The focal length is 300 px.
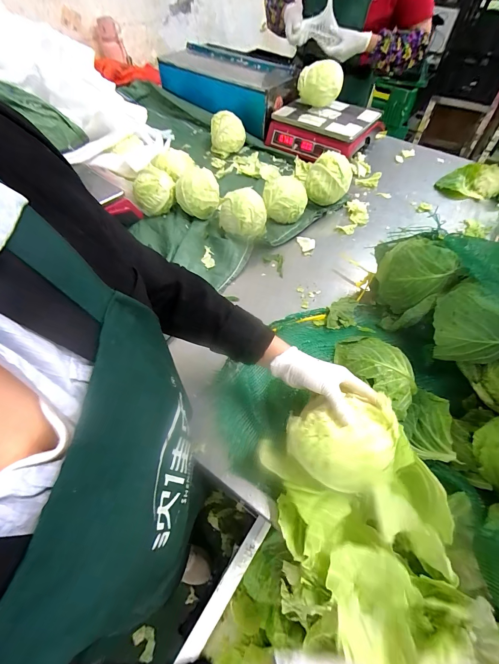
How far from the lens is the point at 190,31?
5.579 ft

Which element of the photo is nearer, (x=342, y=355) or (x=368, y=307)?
(x=342, y=355)

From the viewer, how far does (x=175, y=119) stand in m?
1.23

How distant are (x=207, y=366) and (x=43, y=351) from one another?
1.317 ft

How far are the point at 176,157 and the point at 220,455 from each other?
85.0 centimetres

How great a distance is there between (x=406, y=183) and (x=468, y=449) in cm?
83.3

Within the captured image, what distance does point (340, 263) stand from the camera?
75.7cm

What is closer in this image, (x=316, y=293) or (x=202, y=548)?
(x=316, y=293)

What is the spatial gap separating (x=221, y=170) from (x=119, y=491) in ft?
3.41

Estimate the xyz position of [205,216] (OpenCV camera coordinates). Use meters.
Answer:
(-0.123, -0.325, 0.847)

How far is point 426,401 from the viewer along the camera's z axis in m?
0.53

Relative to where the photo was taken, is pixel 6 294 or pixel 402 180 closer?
pixel 6 294

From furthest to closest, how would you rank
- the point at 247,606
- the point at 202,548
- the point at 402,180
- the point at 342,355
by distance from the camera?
the point at 202,548 > the point at 402,180 > the point at 247,606 > the point at 342,355

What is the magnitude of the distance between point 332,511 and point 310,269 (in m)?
0.53

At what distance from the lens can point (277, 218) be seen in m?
0.81

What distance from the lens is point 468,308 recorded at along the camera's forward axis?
503mm

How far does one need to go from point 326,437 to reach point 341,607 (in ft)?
0.68

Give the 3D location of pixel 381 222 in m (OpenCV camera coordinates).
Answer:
(0.379, -0.315, 0.866)

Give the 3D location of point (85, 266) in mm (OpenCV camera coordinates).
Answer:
(-121, -49, 222)

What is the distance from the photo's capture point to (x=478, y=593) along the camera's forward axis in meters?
0.38

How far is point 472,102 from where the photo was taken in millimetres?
1775

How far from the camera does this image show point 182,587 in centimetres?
102.7

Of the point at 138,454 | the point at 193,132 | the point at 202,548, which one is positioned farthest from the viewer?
the point at 193,132
